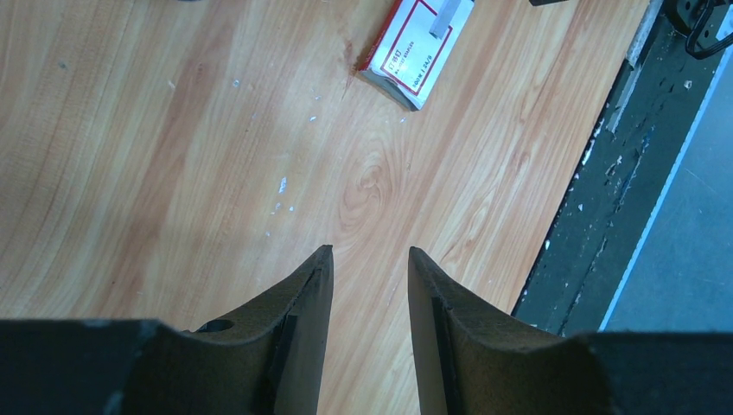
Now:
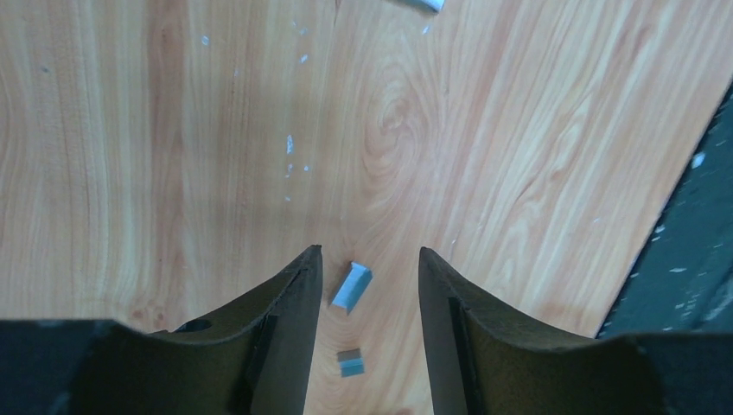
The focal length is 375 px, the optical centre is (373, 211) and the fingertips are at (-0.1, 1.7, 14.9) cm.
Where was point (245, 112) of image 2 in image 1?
[252, 150]
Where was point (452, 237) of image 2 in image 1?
[393, 285]
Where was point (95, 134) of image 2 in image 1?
[92, 138]
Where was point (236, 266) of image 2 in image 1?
[197, 296]
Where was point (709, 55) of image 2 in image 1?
[554, 178]
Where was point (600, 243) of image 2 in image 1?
[490, 299]
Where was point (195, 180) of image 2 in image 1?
[184, 202]
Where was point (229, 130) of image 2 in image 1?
[232, 163]
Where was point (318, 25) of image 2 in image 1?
[330, 96]
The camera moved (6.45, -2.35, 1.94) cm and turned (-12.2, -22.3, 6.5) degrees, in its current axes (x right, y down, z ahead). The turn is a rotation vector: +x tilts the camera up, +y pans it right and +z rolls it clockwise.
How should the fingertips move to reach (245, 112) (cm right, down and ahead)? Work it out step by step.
Match in image 1: (252, 150)
Lens distortion: small
Corrected for the turn = (252, 150) rotated by (12.2, 22.3, -6.5) degrees = (389, 75)
Parallax in x = 389 - 245 = 144 px
Pixels from centre = 389 - 373 = 16 px
Depth = (focal length * move right - pixels from centre * move ahead) / parallax = (375 * 6.45 - 16 * 1.94) / 144 = (2418.75 - 31.04) / 144 = 2387.71 / 144 = 16.6 cm
Right of the camera = (x - centre x) * depth / focal length = (245 - 373) * 16.6 / 375 = -5.7 cm
Down from the camera = (y - centre y) * depth / focal length = (112 - 211) * 16.6 / 375 = -4.4 cm
Offset = (right, down, depth) - fingertips = (-5.7, -4.4, 16.6) - (-0.1, 1.7, 14.9) = (-5.6, -6.1, 1.7) cm
If I closed now, would that point be between the fingertips? no
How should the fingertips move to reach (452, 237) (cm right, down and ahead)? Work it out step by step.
Match in image 1: (393, 285)
Lens distortion: small
Corrected for the turn = (393, 285) rotated by (12.2, 22.3, -6.5) degrees = (554, 195)
Parallax in x = 554 - 452 = 102 px
Pixels from centre = 554 - 373 = 181 px
Depth = (focal length * move right - pixels from centre * move ahead) / parallax = (375 * 6.45 - 181 * 1.94) / 102 = (2418.75 - 351.14) / 102 = 2067.61 / 102 = 20.3 cm
Right of the camera = (x - centre x) * depth / focal length = (452 - 373) * 20.3 / 375 = 4.3 cm
Down from the camera = (y - centre y) * depth / focal length = (237 - 211) * 20.3 / 375 = 1.4 cm
Offset = (right, down, depth) - fingertips = (4.3, 1.4, 20.3) - (-0.1, 1.7, 14.9) = (4.4, -0.3, 5.4) cm
If I closed now, would that point be between the fingertips? no
